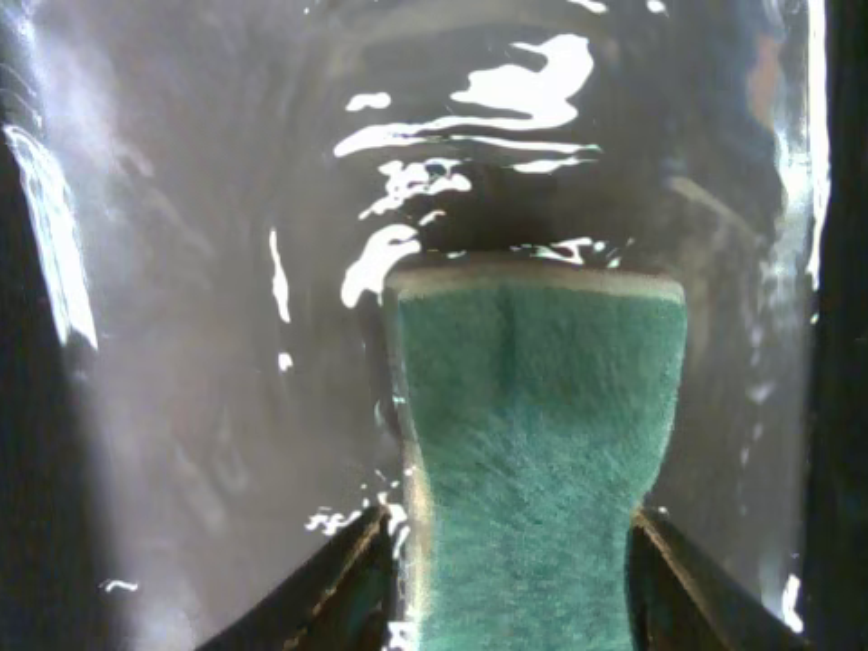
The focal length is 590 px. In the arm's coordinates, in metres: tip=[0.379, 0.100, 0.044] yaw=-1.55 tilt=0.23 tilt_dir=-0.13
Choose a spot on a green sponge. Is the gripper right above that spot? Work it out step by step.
Green sponge: pixel (536, 346)
Spot straight below the gripper: (504, 494)
Offset right in the picture ≈ 0.006 m
Offset up in the picture ≈ 0.029 m
Picture right, in the arm's axes = (cos(yaw), sin(yaw)) = (cos(-1.55), sin(-1.55)) = (0.021, -1.000)
Picture up, in the arm's axes = (-sin(yaw), cos(yaw)) = (1.000, 0.021)
Move = offset right · picture right + offset up · picture up = 0.006 · (0.021, -1.000) + 0.029 · (1.000, 0.021) = (0.029, -0.005) m
New position = tip + move = (0.379, 0.100) + (0.029, -0.005) = (0.408, 0.095) m
Length of the move = √(0.029² + (-0.005)²) = 0.029 m
Lined up (within 0.02 m)? 0.029 ≥ 0.02, so no
